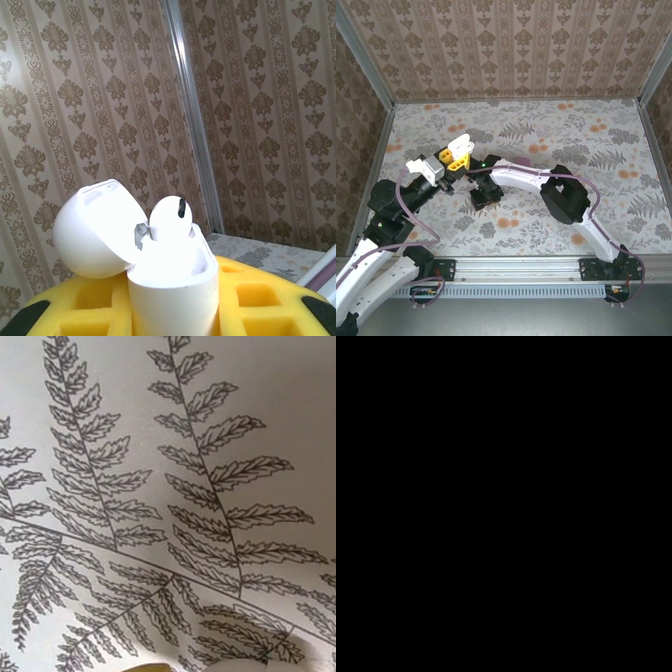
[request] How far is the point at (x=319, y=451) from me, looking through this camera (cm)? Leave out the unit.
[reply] 7.2
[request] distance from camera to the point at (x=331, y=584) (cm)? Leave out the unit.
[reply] 8.1
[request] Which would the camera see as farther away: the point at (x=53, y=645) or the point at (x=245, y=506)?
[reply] point at (x=53, y=645)
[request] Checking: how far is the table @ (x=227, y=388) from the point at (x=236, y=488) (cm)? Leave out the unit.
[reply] 1.6
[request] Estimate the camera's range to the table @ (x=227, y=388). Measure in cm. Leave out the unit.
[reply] 7.3
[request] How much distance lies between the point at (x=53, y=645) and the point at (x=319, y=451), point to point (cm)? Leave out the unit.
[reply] 7.4
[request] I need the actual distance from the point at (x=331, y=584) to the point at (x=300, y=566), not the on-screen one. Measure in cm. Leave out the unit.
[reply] 0.6
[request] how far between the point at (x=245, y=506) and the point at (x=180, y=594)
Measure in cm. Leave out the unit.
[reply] 2.4
